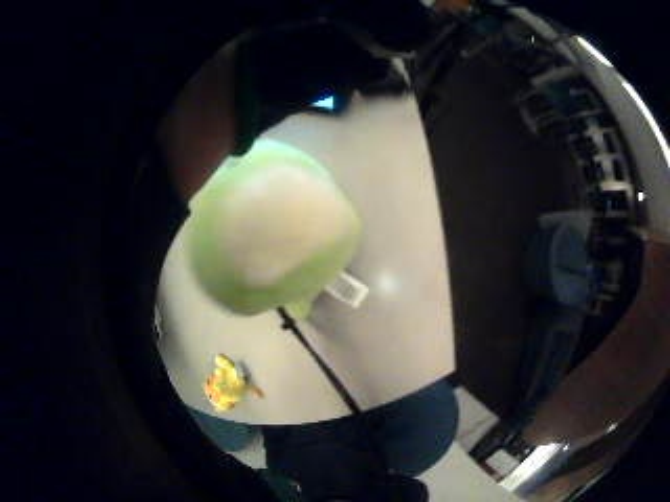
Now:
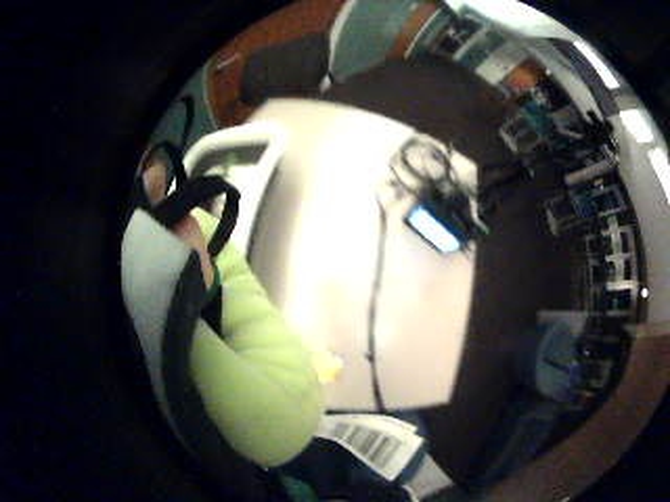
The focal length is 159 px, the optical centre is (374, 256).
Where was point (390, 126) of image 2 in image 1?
out of view
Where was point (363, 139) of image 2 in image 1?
out of view
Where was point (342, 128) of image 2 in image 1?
out of view
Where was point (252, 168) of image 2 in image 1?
out of view
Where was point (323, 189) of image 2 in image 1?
out of view
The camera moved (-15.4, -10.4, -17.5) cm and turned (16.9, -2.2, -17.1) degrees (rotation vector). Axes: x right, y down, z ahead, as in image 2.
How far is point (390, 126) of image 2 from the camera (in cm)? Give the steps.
Match in image 1: out of view, so can't triangulate
Depth by eye: about 39.7 cm
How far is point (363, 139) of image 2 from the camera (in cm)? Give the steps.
Match in image 1: out of view, so can't triangulate
Depth by eye: about 36.2 cm
